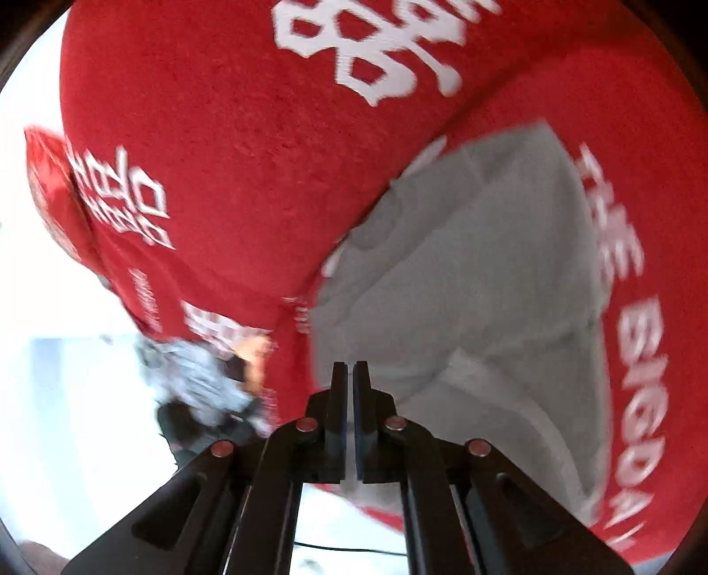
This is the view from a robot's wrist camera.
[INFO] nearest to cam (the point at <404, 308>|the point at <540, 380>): point at <540, 380>
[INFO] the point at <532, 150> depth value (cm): 16.9
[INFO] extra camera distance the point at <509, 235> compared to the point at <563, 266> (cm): 4.3
